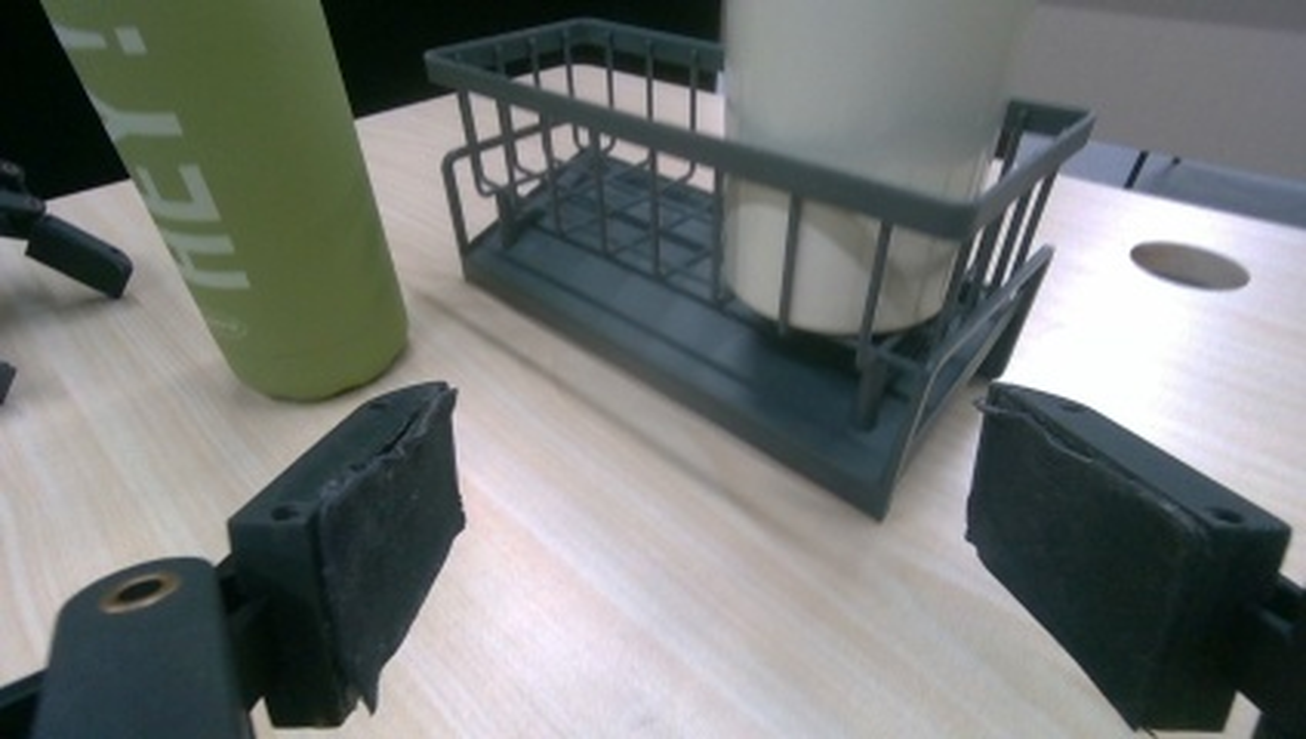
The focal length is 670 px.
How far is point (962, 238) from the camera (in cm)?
15.3
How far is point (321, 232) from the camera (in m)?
0.225
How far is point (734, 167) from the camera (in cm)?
18.7
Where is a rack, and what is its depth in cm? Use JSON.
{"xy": [617, 229], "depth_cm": 31.2}
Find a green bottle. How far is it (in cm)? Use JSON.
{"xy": [210, 75], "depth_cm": 18.5}
